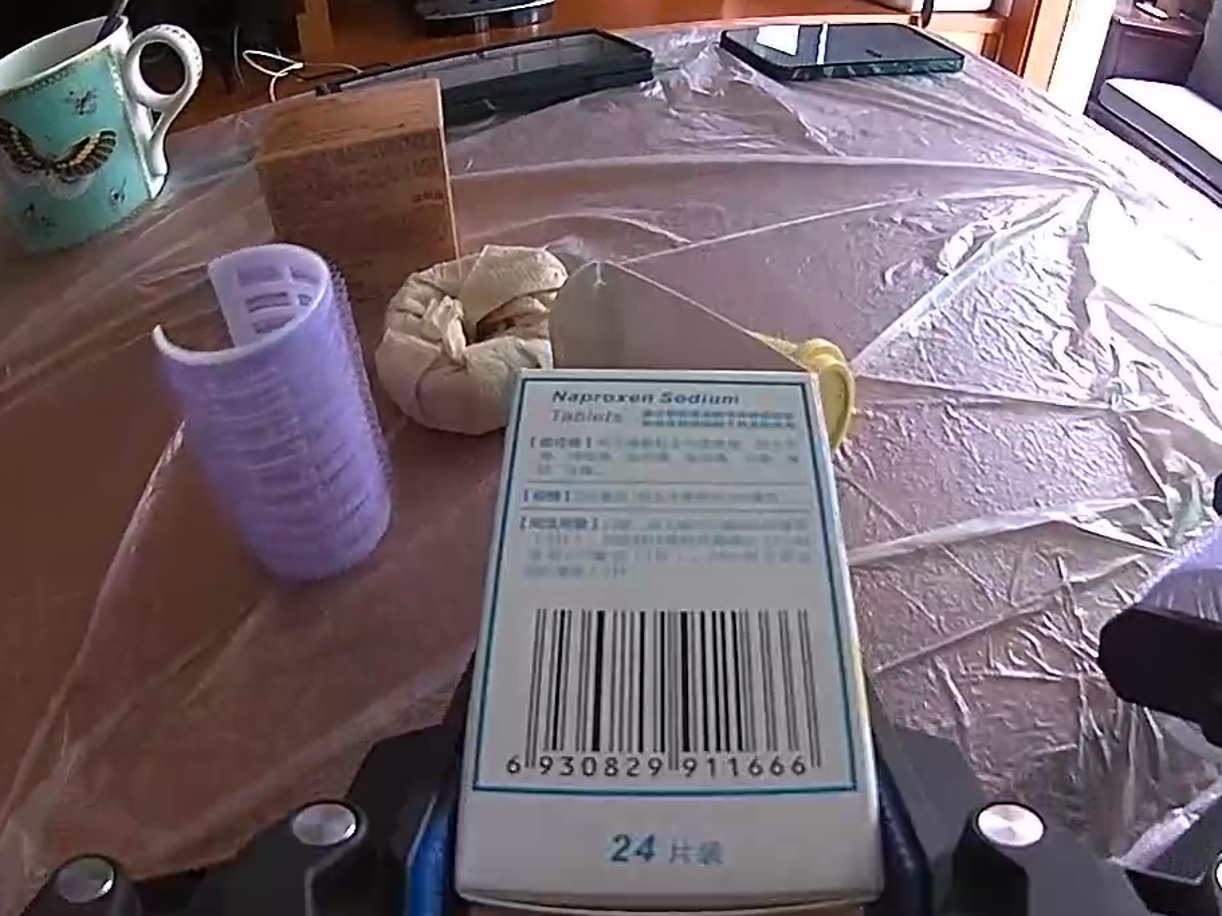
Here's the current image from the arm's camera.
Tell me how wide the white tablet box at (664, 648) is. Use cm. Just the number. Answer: 4.4
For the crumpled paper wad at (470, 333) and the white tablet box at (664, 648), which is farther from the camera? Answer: crumpled paper wad
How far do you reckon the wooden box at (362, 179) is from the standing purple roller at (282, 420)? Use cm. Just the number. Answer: 10.9
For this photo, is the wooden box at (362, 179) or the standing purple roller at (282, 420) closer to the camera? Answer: standing purple roller
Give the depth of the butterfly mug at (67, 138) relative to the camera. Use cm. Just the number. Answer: 24.6
